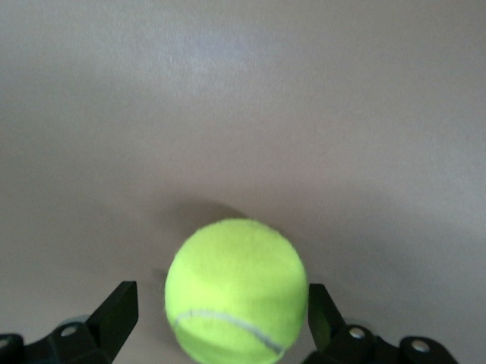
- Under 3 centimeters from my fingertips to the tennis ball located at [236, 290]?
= nope
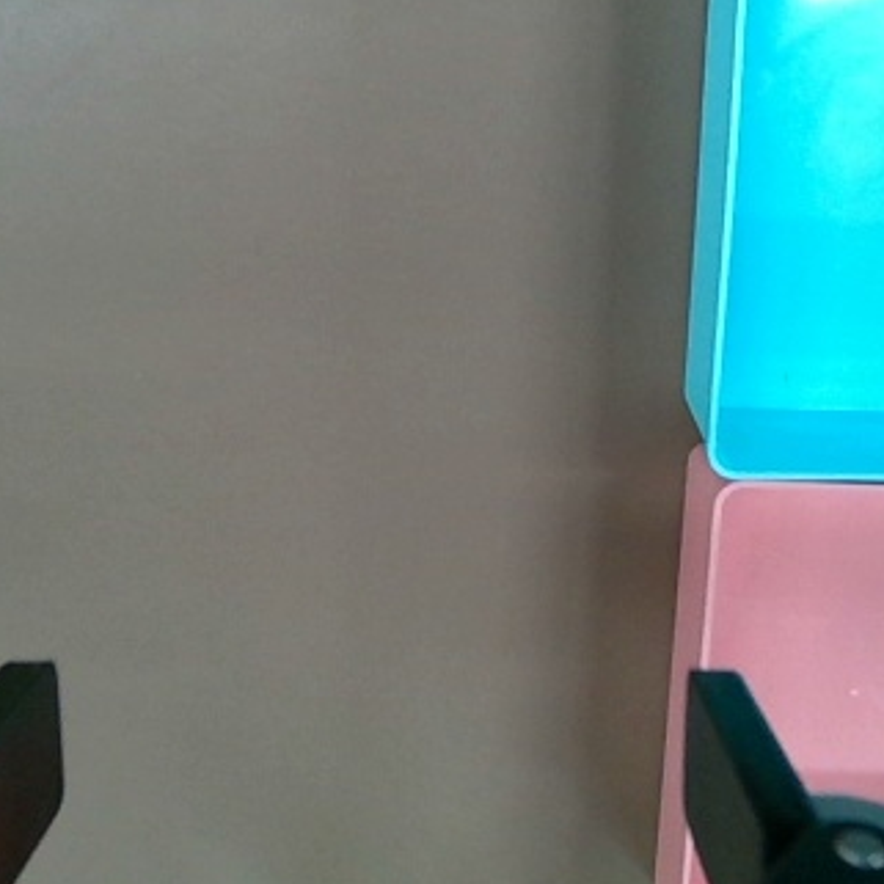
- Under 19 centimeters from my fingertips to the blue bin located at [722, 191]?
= nope
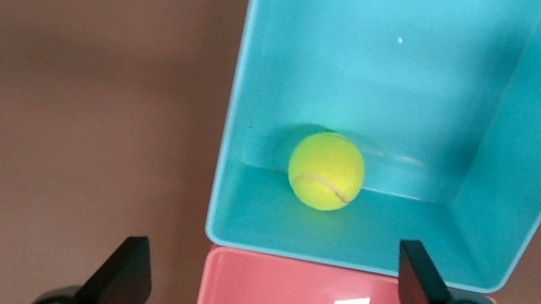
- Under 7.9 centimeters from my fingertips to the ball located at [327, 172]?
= nope
